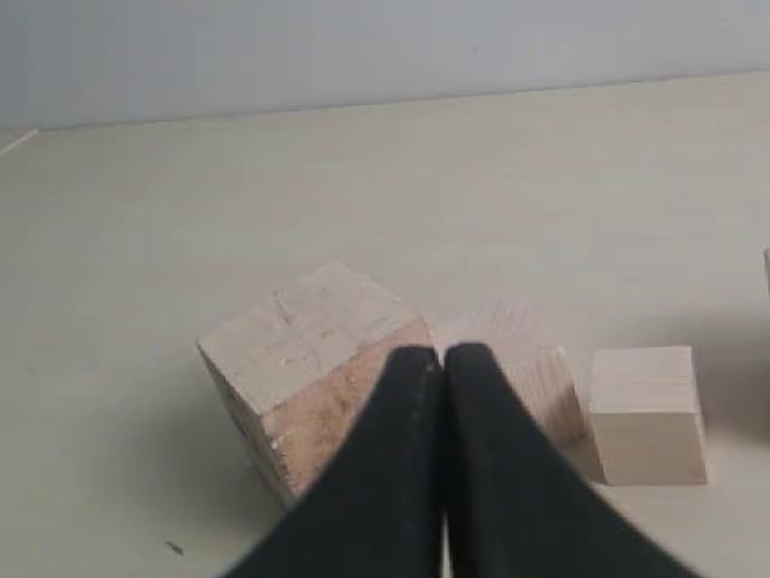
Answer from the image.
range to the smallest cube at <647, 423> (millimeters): 347
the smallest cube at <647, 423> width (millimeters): 42
